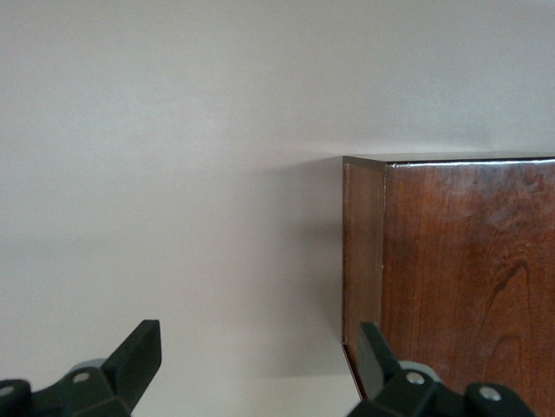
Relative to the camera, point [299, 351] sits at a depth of 62 cm.
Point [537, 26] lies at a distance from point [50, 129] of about 79 cm.
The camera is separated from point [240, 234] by 58 cm.
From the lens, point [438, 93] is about 54 cm away.
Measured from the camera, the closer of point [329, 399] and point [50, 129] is point [50, 129].
